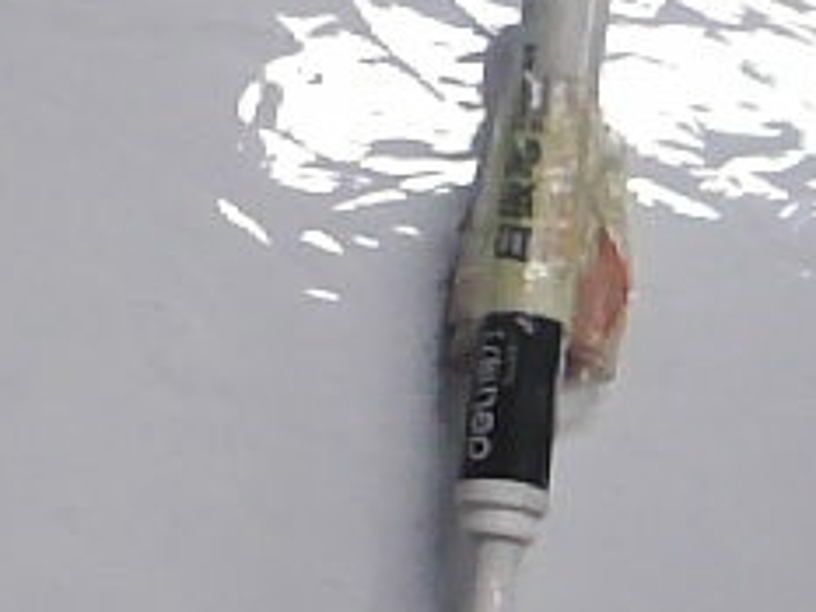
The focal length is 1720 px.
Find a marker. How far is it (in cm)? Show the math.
Location: (527, 239)
Edges: (459, 254), (586, 279)
Span in the image = √((586 − 459)² + (279 − 254)²) = 129 px
Real span ≈ 2.1 cm
Depth = focal length × real span / span in the image = 1720 × 2.1 / 129 = 28.0 cm
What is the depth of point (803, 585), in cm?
29.1
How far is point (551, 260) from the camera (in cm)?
27.4
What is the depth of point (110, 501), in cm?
29.2
